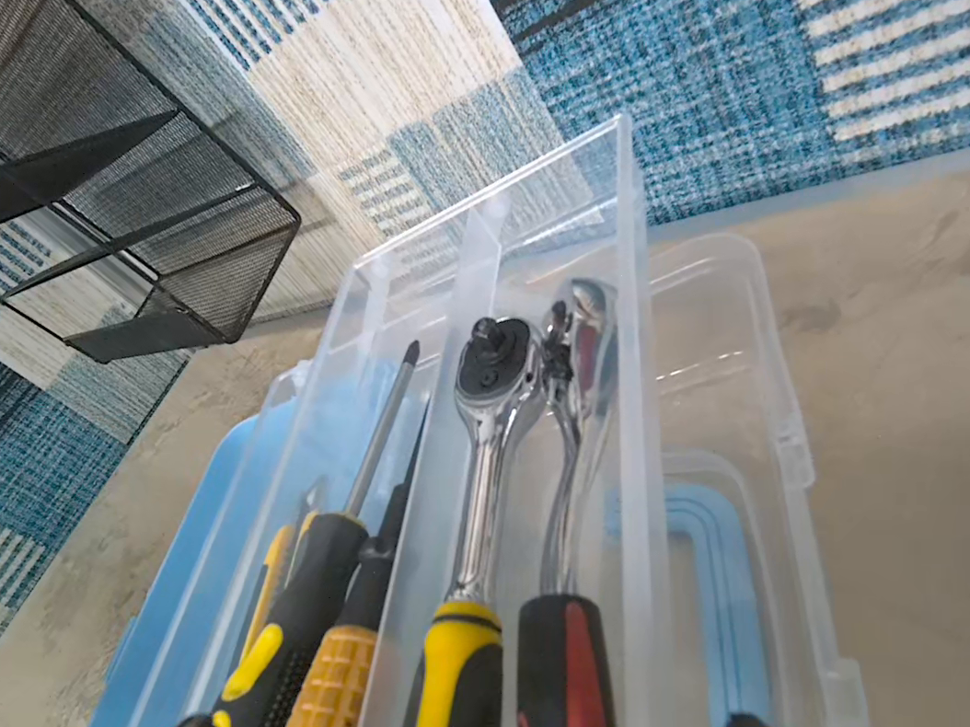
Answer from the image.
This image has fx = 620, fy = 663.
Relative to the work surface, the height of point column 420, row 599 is 119 millimetres.
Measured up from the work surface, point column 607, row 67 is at 80 millimetres.
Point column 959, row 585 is 0 millimetres above the work surface.
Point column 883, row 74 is 25 millimetres above the work surface.
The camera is 221 millimetres above the work surface.
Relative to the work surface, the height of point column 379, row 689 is 122 millimetres.
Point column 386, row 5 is 165 millimetres above the work surface.
